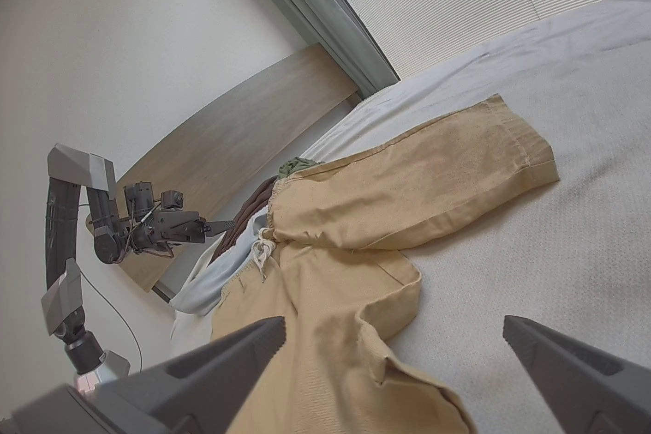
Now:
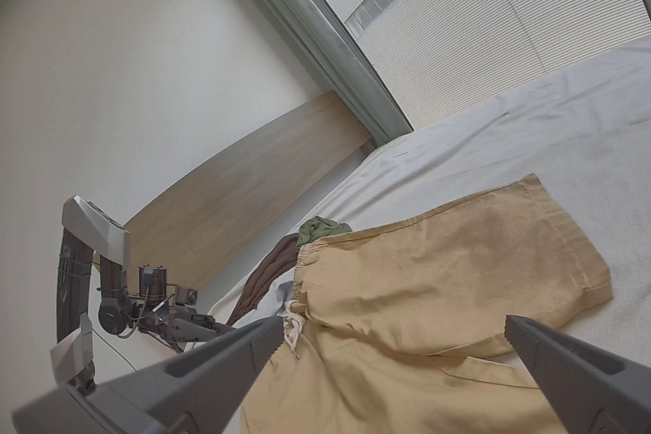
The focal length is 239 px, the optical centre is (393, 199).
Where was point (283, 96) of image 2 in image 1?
[268, 49]
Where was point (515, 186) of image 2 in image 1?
[478, 106]
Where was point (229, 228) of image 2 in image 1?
[216, 180]
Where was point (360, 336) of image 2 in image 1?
[314, 242]
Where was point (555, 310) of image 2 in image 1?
[492, 189]
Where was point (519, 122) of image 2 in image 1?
[496, 59]
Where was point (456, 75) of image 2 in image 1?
[443, 24]
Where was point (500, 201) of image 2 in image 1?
[461, 119]
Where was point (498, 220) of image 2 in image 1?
[455, 132]
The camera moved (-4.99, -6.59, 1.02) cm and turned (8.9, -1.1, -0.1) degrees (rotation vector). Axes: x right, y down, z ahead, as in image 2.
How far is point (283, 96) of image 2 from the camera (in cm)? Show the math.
In image 1: (268, 49)
Lens distortion: too large to triangulate
Depth by eye ≈ 124.1 cm
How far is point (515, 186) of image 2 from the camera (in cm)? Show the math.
In image 1: (478, 106)
Lens distortion: too large to triangulate
Depth by eye ≈ 33.8 cm
